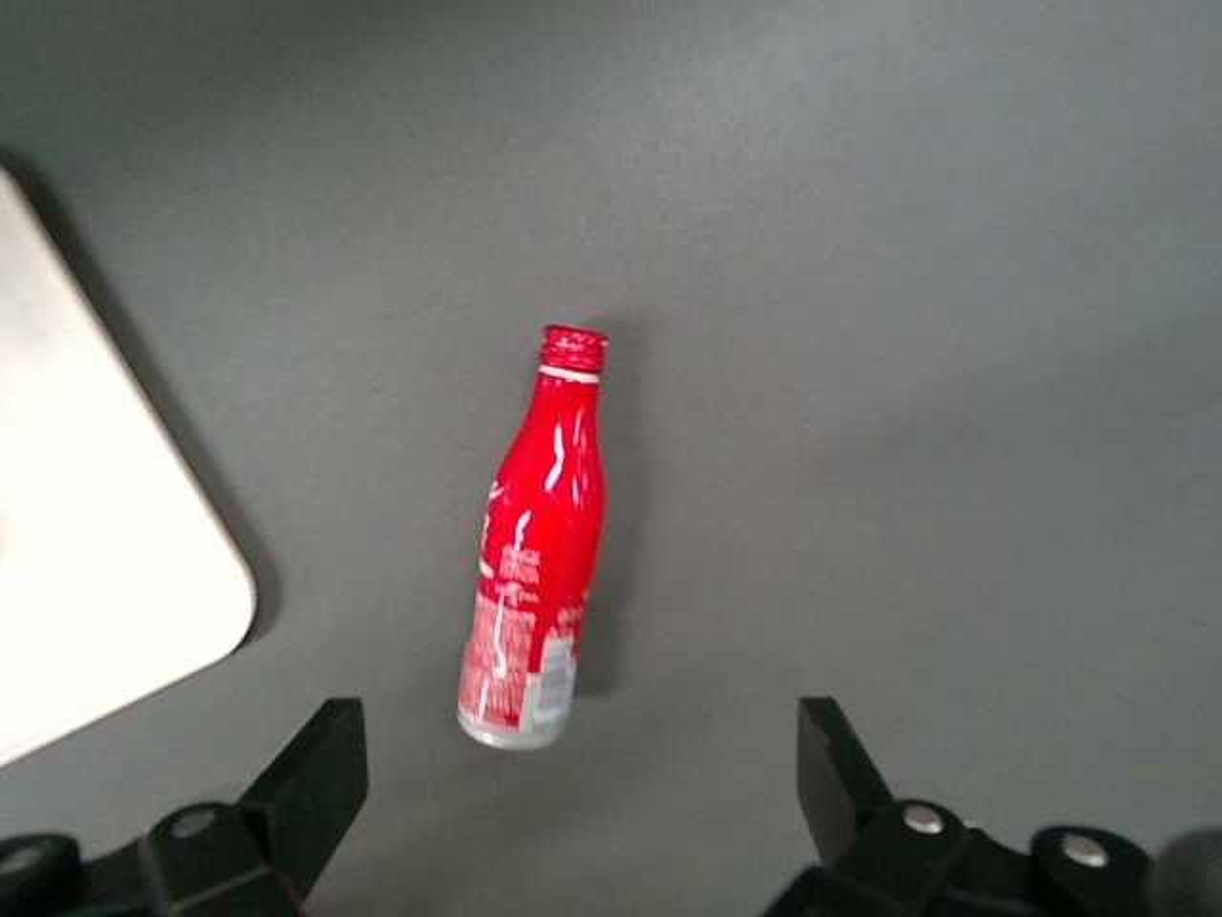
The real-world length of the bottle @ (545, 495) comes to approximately 18 cm.
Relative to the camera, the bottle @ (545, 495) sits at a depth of 29 cm.
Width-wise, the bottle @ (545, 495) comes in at 5 cm.
